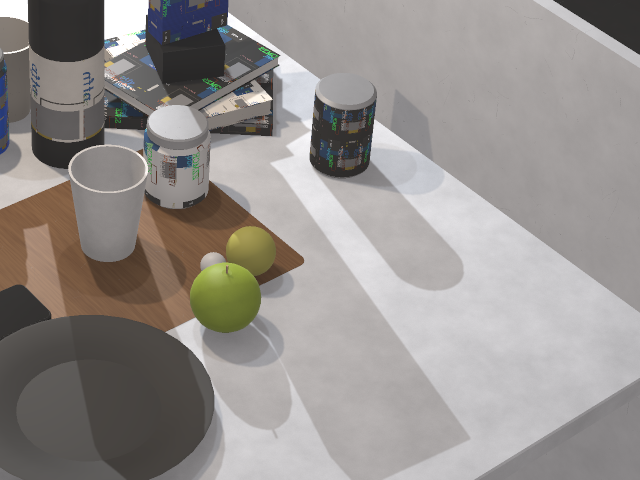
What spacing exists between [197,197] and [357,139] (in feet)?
0.672

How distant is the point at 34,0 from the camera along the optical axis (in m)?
2.180

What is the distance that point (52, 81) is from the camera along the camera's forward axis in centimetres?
223.5

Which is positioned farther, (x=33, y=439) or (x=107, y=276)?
(x=107, y=276)

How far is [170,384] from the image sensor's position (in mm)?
2029

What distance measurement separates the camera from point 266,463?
196.4cm

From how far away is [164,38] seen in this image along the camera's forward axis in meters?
2.343

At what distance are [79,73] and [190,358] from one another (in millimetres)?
393

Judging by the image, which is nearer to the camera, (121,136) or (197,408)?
(197,408)

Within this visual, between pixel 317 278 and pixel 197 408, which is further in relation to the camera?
pixel 317 278

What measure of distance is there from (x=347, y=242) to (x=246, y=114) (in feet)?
0.795

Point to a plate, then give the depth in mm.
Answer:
(99, 400), 2010 mm

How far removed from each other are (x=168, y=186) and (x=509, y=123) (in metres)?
0.454

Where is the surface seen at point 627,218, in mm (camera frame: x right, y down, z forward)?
(369, -26, 2308)

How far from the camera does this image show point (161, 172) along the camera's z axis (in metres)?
2.231

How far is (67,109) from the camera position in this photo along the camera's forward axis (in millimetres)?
2258

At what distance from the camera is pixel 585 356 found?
212.4 cm

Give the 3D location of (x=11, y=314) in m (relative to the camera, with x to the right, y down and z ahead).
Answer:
(-0.336, 0.081, 2.096)

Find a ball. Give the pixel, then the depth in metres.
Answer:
[251, 249], 2.148 metres
